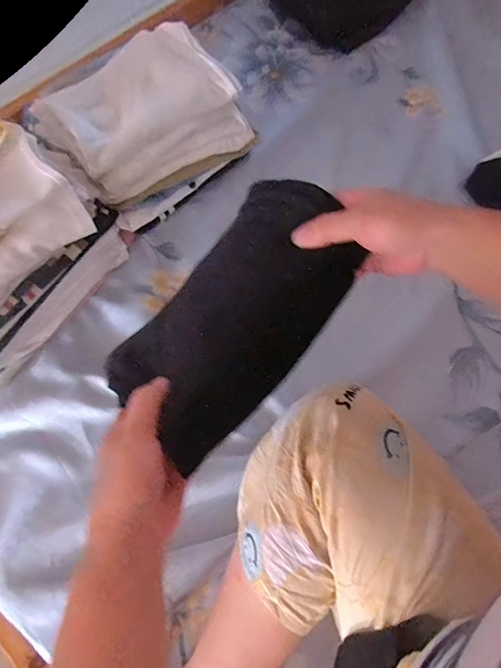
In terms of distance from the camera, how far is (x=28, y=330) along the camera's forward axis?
23.06 inches

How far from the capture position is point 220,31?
32.77 inches

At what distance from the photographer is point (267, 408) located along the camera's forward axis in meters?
0.60

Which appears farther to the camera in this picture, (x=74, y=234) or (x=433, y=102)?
(x=433, y=102)

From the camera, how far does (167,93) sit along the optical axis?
0.58m

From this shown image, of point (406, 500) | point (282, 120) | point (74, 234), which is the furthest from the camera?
point (282, 120)

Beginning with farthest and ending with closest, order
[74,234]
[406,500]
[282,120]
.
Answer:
[282,120], [74,234], [406,500]

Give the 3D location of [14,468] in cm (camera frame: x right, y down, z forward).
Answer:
(-30.7, 17.4, 55.0)

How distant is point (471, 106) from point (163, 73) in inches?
22.65

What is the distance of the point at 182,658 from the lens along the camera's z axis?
478mm

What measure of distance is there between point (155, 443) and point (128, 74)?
552mm

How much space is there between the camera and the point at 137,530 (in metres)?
0.26

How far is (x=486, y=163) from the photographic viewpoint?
71.5 cm

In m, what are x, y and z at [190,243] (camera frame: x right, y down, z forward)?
(-0.094, -0.143, 0.670)

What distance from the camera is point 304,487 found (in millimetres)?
436

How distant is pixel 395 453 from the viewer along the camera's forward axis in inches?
17.35

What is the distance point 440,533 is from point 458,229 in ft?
0.93

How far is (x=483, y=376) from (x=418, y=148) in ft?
1.42

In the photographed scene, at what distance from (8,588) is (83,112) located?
1.965 ft

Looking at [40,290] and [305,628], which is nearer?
[305,628]

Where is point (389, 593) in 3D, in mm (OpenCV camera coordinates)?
(131, 244, 399)

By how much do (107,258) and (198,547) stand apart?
1.361ft
